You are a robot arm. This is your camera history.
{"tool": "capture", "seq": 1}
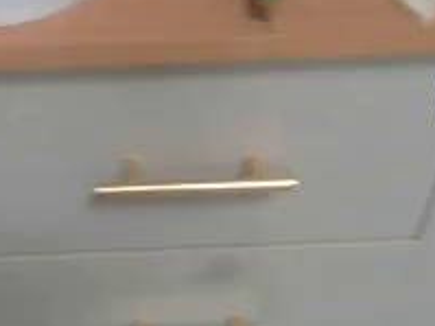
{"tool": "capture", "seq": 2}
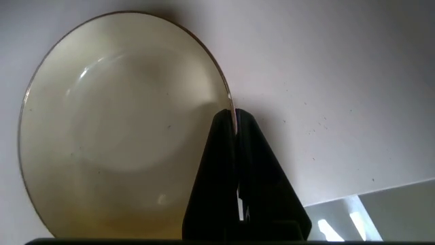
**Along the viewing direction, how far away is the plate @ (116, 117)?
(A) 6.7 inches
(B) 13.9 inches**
A

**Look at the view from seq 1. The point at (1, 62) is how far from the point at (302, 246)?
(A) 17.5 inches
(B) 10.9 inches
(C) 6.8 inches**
B

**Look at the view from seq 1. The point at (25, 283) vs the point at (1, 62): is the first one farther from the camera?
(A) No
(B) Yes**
B

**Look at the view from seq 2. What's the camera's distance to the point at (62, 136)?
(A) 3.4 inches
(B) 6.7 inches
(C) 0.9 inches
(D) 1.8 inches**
B

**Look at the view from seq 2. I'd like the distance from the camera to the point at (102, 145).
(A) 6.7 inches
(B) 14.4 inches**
A

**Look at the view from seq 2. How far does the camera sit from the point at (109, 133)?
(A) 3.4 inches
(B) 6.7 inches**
B

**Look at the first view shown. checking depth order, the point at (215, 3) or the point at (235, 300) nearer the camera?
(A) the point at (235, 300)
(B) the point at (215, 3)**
B

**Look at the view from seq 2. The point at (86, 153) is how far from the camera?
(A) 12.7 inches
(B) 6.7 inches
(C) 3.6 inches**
B

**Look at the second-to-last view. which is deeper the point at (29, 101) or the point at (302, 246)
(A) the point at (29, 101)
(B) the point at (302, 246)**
B

